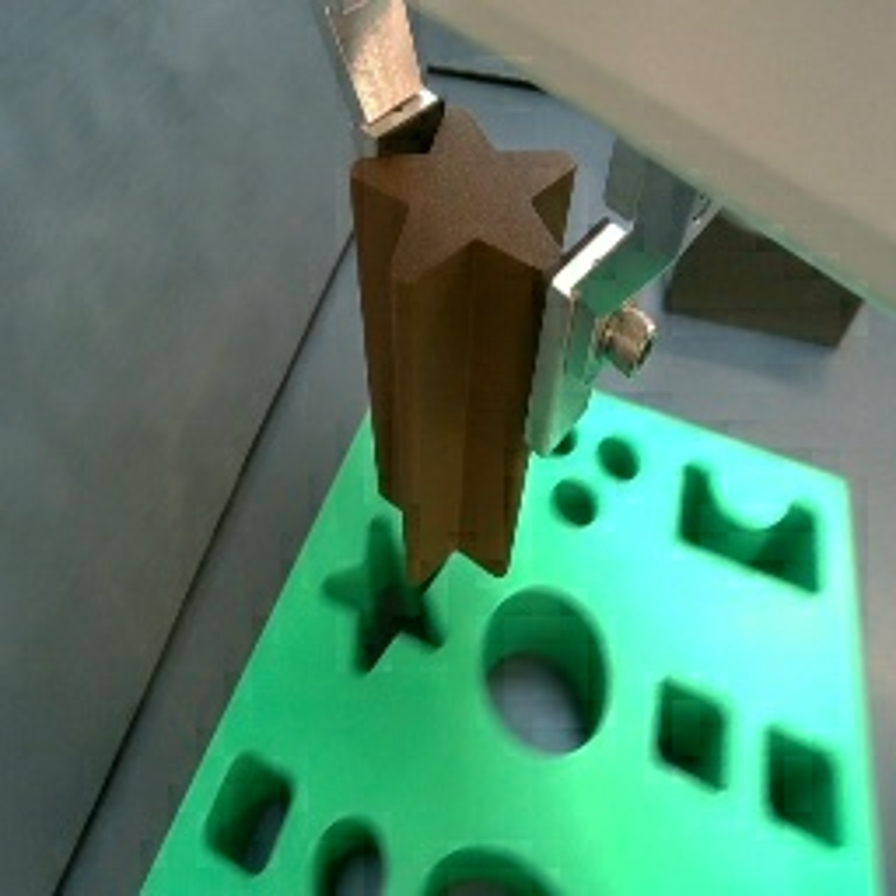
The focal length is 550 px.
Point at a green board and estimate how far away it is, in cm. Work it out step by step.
Position in the image: (691, 596)
Opposite edges: (260, 645), (859, 645)
Size in the image = 859 - 260 = 599 px
Actual size ~ 24.2 cm
Distance from the camera = focal length * actual size / size in the image = 550 * 24.2 / 599 = 22.2 cm
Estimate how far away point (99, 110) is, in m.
0.296
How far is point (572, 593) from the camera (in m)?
0.232
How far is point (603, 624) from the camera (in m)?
0.225
